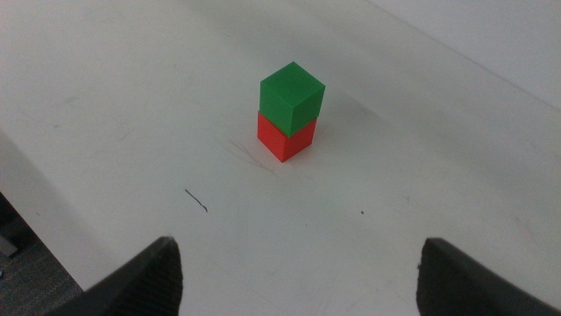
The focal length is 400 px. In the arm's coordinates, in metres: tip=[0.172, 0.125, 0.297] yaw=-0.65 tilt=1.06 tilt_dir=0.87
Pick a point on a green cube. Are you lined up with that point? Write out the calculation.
Green cube: at (293, 90)
Where the gripper would land, going straight down: below the image
Gap right in the image ≈ 0.021 m
Gap up in the image ≈ 0.268 m
Image right, in the arm's axes = (cos(yaw), sin(yaw)) = (cos(-0.65), sin(-0.65)) = (0.796, -0.605)
Image up, in the arm's axes = (-sin(yaw), cos(yaw)) = (0.605, 0.796)
Move = gap right × image right + gap up × image up = 0.021 × (0.796, -0.605) + 0.268 × (0.605, 0.796) = (0.179, 0.201) m
Target = tip + move = (0.172, 0.125) + (0.179, 0.201) = (0.351, 0.326) m
Length of the move = √(0.179² + 0.201²) = 0.269 m
Lined up (within 0.02 m)? 0.269 ≥ 0.02, so no
